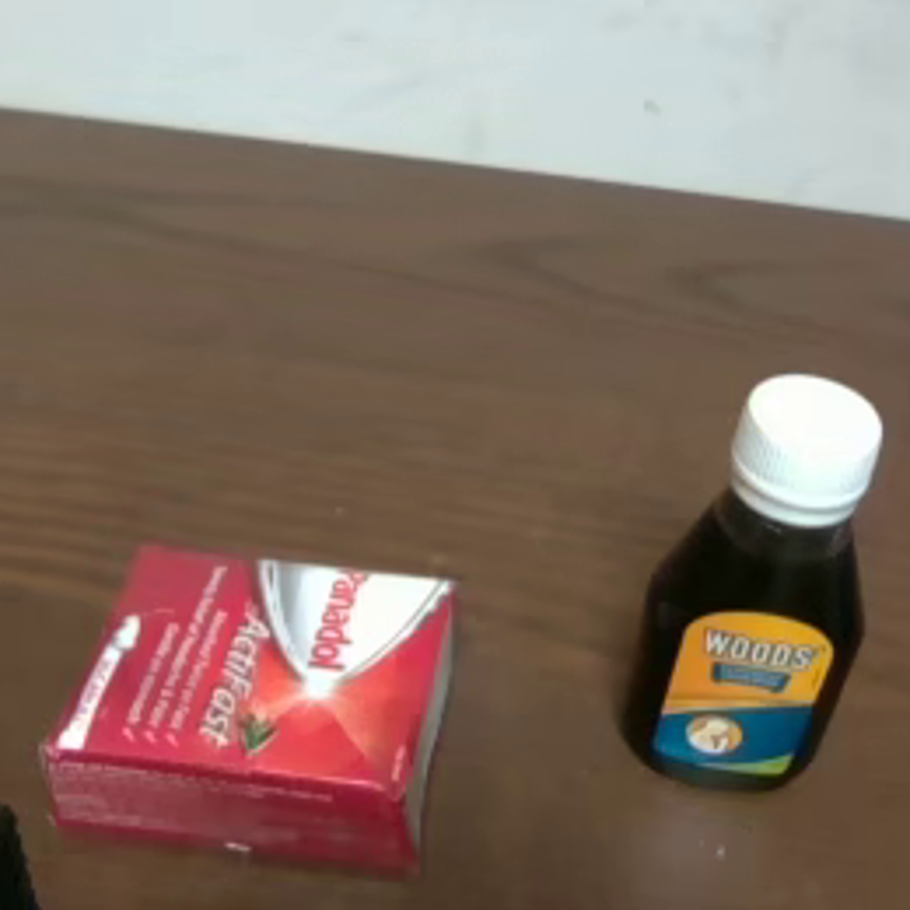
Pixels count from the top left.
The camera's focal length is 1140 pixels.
Q: Give the horizontal direction the red box at (246,729) has to move in to be centred in the image.
A: right
Q: Which way across the photo must the red box at (246,729) be dragged so that it reaches the bottle? Answer right or left.
A: right
Q: Does the bottle measure wider than 0.1 metres?
A: no
